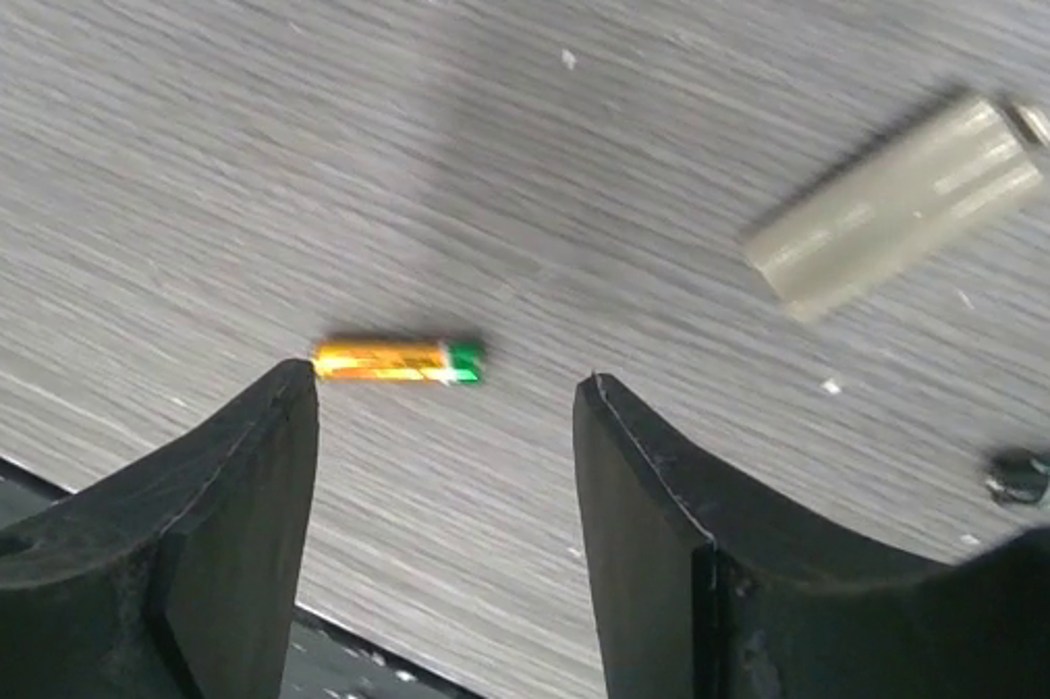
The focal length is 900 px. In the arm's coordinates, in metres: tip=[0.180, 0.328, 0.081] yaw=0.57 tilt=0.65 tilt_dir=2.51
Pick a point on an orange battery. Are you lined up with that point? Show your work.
Orange battery: at (399, 359)
Spot straight below the gripper: (526, 279)
Error right in the image ≈ -0.030 m
Error up in the image ≈ -0.020 m
Image right, in the arm's axes = (cos(yaw), sin(yaw)) = (cos(0.57), sin(0.57)) = (0.842, 0.540)
Image up, in the arm's axes = (-sin(yaw), cos(yaw)) = (-0.540, 0.842)
Move = error right × image right + error up × image up = -0.030 × (0.842, 0.540) + (-0.020) × (-0.540, 0.842) = (-0.014, -0.033) m
New position = tip + move = (0.180, 0.328) + (-0.014, -0.033) = (0.166, 0.295) m
Distance to move = √((-0.014)² + (-0.033)²) = 0.036 m
Lined up (within 0.02 m)? 0.036 ≥ 0.02, so no
